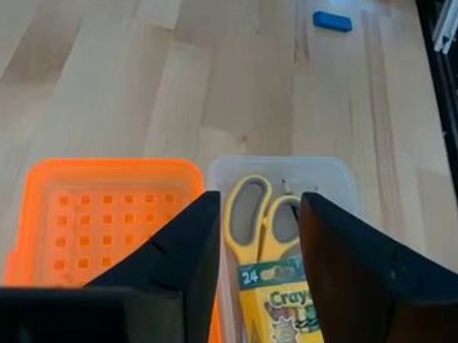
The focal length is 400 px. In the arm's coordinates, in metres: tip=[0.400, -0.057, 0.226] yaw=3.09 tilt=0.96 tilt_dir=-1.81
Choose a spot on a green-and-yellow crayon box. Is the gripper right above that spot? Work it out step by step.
Green-and-yellow crayon box: pixel (279, 315)
Spot straight below the gripper: (161, 335)
Error right in the image ≈ 0.077 m
Error up in the image ≈ 0.010 m
Image right, in the arm's axes = (cos(yaw), sin(yaw)) = (cos(3.09), sin(3.09)) = (-0.999, 0.052)
Image up, in the arm's axes = (-sin(yaw), cos(yaw)) = (-0.052, -0.999)
Move = error right × image right + error up × image up = 0.077 × (-0.999, 0.052) + 0.010 × (-0.052, -0.999) = (-0.077, -0.006) m
New position = tip + move = (0.400, -0.057) + (-0.077, -0.006) = (0.323, -0.063) m
Distance to move = √((-0.077)² + (-0.006)²) = 0.077 m
Lined up (within 0.02 m)? 0.077 ≥ 0.02, so no
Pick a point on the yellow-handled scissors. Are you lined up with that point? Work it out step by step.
Yellow-handled scissors: pixel (263, 250)
Spot straight below the gripper: (161, 335)
Error right in the image ≈ 0.076 m
Error up in the image ≈ 0.064 m
Image right, in the arm's axes = (cos(yaw), sin(yaw)) = (cos(3.09), sin(3.09)) = (-0.999, 0.052)
Image up, in the arm's axes = (-sin(yaw), cos(yaw)) = (-0.052, -0.999)
Move = error right × image right + error up × image up = 0.076 × (-0.999, 0.052) + 0.064 × (-0.052, -0.999) = (-0.079, -0.060) m
New position = tip + move = (0.400, -0.057) + (-0.079, -0.060) = (0.321, -0.117) m
Distance to move = √((-0.079)² + (-0.060)²) = 0.099 m
Lined up (within 0.02 m)? 0.099 ≥ 0.02, so no
